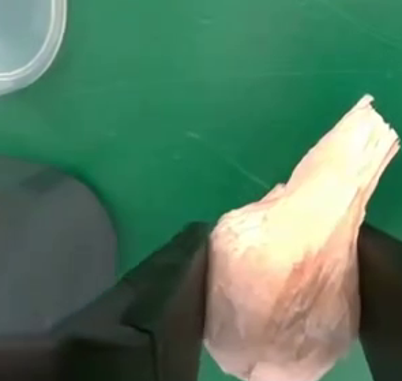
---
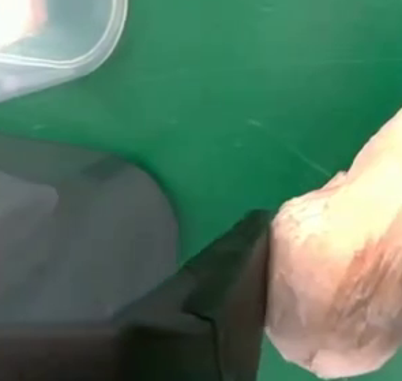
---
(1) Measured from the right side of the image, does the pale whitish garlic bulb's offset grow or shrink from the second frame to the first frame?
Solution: Grow.
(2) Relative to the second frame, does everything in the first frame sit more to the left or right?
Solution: Left.
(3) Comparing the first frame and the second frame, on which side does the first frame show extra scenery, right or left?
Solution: Right.
